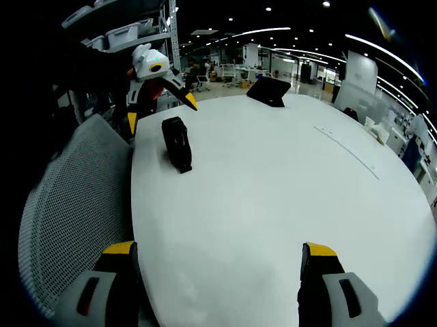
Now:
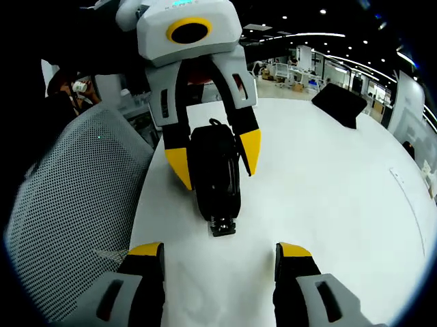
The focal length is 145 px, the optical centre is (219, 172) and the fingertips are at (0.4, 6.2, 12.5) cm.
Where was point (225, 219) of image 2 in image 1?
[186, 165]
